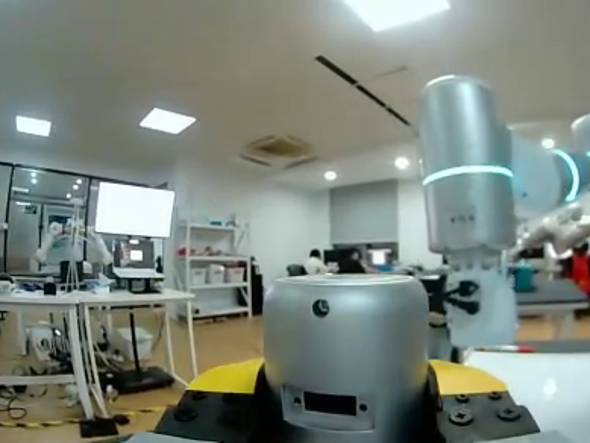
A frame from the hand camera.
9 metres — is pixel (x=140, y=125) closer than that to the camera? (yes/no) Yes
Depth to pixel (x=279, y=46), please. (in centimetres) 237.2
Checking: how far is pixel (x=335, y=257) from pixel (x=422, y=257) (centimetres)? 164.5
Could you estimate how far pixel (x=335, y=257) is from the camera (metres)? 6.076
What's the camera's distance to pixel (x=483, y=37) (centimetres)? 190.1
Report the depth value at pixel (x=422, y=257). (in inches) 207.2
